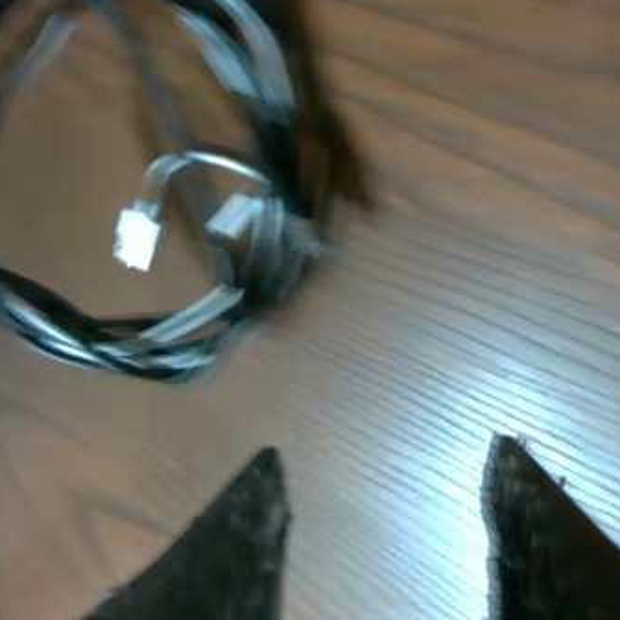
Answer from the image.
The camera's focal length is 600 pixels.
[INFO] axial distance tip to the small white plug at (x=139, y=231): 18.7 centimeters
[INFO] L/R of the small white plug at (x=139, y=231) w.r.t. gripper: left
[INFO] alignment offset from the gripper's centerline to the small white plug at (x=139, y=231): 10.9 centimeters left / 2.0 centimeters down
